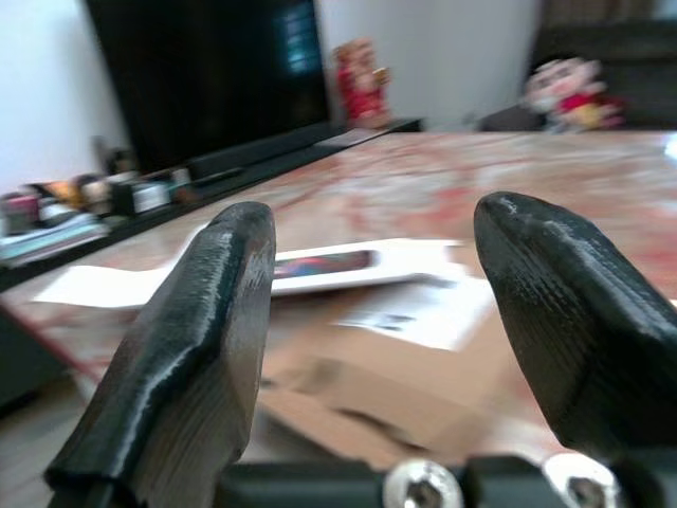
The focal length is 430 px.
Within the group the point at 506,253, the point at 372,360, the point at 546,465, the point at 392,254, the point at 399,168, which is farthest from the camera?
the point at 399,168

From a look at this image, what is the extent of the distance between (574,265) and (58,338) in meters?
0.456

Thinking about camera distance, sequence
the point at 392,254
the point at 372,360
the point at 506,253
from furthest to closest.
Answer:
the point at 392,254 → the point at 372,360 → the point at 506,253

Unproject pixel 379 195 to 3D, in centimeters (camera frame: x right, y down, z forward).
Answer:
(6.4, -8.2, 64.6)

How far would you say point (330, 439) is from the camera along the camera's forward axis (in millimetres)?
232

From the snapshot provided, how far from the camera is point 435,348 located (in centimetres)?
28.8

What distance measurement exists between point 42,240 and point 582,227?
1241 millimetres

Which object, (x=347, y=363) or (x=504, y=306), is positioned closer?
(x=504, y=306)

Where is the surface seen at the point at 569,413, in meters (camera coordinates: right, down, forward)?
(0.036, 0.026, 0.067)

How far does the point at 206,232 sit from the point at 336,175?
2.449 ft

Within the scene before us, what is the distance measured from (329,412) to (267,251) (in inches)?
7.65

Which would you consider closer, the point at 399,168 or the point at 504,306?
the point at 504,306

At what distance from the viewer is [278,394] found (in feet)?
0.904

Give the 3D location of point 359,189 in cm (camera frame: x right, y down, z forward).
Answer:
(3.7, -9.5, 68.8)

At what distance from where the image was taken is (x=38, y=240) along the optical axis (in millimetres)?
1048

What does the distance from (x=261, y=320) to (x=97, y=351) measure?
357 millimetres

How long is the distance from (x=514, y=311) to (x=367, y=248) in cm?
29.9

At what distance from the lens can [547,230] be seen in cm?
7.1

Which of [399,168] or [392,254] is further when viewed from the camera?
[399,168]

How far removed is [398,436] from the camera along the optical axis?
226 millimetres

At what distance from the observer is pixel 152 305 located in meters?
0.061

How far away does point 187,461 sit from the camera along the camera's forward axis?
6.1cm

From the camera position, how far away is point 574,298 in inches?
2.43
